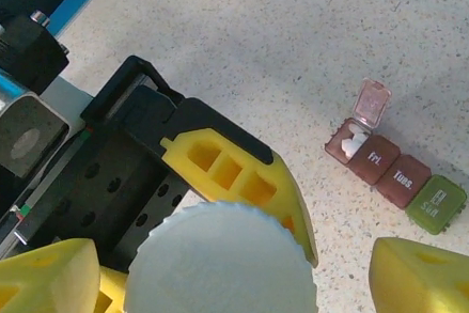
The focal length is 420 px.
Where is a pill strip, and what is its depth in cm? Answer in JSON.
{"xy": [396, 167], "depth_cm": 33.8}
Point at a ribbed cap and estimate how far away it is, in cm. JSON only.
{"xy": [220, 285], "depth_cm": 8.7}
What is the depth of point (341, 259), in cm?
35.2
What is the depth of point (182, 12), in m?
0.564
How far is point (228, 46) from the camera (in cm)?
50.3
